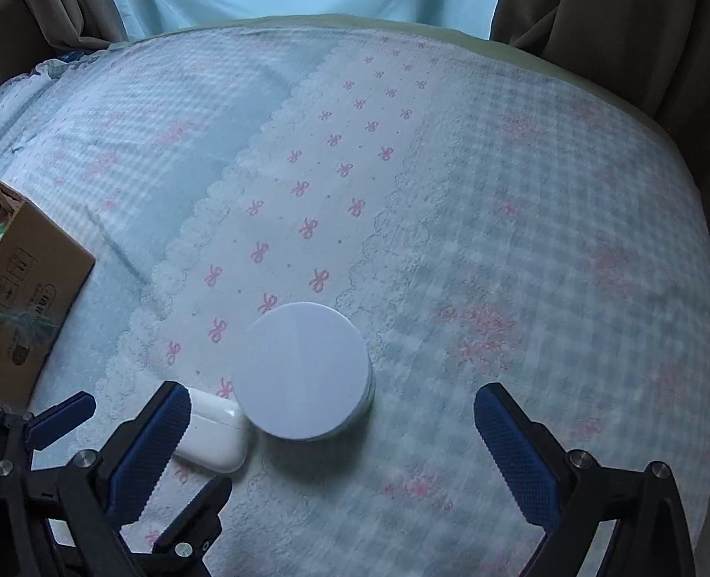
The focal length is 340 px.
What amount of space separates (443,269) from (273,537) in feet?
0.637

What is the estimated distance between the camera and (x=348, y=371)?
0.498ft

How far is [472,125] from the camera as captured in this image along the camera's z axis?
272mm

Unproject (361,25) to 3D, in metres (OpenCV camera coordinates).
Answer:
(0.019, -0.386, 0.384)

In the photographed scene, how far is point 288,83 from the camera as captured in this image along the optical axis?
1.061 feet

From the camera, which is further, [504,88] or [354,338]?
[504,88]

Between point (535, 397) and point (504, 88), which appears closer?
point (535, 397)

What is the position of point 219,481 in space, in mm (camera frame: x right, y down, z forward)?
(-59, 87, 125)

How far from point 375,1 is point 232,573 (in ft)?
3.007

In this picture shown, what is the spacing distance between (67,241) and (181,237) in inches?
4.36

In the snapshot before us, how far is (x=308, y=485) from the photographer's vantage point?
16.3cm

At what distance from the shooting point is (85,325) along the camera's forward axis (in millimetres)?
217

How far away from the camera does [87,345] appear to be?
209 millimetres

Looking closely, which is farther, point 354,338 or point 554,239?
point 554,239

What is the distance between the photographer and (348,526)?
0.151 m

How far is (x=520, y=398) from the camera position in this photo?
0.172 meters

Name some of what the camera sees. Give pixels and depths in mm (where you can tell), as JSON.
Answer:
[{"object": "bow-patterned bedspread", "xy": [495, 244], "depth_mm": 218}, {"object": "case", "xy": [214, 434], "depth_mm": 162}, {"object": "jar", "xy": [302, 371], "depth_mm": 154}, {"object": "open cardboard box", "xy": [16, 294]}]

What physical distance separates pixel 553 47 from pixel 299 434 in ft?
1.891
